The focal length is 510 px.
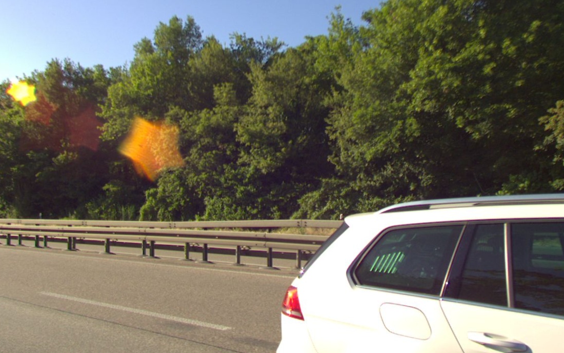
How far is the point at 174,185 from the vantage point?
36431 mm

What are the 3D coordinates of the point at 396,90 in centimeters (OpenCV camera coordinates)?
(582, -429, 2735)

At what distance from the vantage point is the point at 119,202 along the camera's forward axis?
1598 inches

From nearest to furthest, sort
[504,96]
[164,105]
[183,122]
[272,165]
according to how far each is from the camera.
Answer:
[504,96]
[272,165]
[183,122]
[164,105]

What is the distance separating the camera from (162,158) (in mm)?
36536

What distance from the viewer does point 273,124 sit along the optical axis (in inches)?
1268

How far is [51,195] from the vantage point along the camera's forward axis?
156 ft

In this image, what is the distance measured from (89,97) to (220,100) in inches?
685

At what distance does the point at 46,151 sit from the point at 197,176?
61.3 ft

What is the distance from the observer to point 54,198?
47618mm

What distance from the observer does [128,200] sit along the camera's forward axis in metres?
40.9

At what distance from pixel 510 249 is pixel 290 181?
31065 millimetres

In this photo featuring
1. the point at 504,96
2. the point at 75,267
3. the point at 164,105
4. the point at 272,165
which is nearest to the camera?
the point at 75,267

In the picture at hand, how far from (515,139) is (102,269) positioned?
19110 millimetres

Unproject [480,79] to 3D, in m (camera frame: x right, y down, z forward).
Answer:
(8.40, -4.02, 22.97)

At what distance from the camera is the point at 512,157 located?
23.9m

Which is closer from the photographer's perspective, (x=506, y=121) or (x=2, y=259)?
(x=2, y=259)

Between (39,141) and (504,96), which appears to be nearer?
(504,96)

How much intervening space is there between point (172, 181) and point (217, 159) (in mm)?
4510

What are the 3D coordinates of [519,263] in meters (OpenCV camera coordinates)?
(0.97, 0.35, 2.21)

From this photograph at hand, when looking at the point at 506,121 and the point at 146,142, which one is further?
the point at 146,142

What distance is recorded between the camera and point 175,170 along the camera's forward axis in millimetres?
37298

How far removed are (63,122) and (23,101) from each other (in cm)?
643
